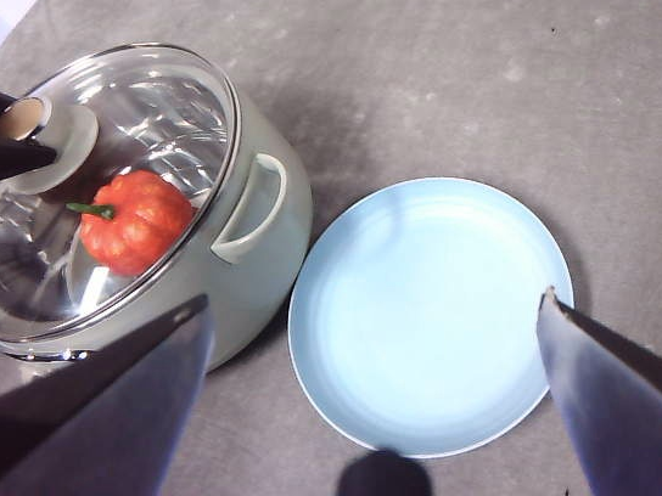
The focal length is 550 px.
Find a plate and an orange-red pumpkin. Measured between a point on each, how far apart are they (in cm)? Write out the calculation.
Plate: at (428, 314), depth ≈ 39.4 cm
Orange-red pumpkin: at (135, 218), depth ≈ 39.6 cm
Offset in the image plane ≈ 22.2 cm
Depth offset = 39.6 − 39.4 = 0.2 cm
Total distance = √(offset in the image plane² + depth offset²) = √(22.2² + 0.2²) = 22.2 cm
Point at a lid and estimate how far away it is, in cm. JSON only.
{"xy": [158, 119], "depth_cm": 46.7}
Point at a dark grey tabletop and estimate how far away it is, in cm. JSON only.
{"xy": [523, 58], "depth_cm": 48.6}
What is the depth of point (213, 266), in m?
0.34
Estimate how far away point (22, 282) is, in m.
0.41
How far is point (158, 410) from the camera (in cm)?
10.2
